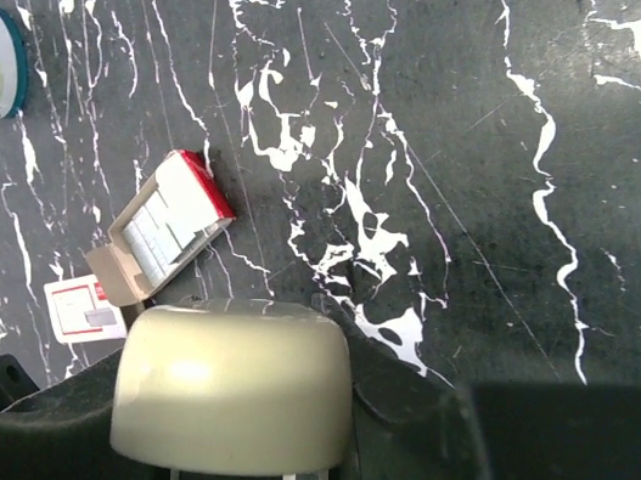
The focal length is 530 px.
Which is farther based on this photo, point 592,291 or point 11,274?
point 11,274

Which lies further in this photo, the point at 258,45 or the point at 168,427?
the point at 258,45

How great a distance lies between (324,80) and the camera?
0.194m

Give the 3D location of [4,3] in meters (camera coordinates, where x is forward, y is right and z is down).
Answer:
(0.289, -0.181, -0.136)

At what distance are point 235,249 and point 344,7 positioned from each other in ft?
0.358

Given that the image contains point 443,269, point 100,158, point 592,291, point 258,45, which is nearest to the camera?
point 592,291

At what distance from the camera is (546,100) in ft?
0.516

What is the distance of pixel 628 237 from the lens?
0.154m

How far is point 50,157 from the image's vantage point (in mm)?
297

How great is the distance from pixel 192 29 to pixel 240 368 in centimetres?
17.9

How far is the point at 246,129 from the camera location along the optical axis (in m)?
0.217

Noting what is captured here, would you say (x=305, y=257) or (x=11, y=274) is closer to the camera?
(x=305, y=257)

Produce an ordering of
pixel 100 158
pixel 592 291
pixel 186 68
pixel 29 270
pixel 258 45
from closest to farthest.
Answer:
1. pixel 592 291
2. pixel 258 45
3. pixel 186 68
4. pixel 100 158
5. pixel 29 270

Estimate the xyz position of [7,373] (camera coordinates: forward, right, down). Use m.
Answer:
(0.197, -0.122, 0.052)

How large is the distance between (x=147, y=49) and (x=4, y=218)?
18.5 centimetres

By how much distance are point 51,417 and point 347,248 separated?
0.149 metres

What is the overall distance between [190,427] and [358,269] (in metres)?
0.126

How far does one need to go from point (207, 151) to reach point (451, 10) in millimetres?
116

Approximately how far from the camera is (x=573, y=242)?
16.1 centimetres

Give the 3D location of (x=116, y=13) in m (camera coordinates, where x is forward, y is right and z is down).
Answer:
(0.243, -0.097, -0.107)

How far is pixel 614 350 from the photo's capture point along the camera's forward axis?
6.37 inches

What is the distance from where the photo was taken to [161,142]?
245 millimetres

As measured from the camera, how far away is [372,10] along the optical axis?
179 millimetres
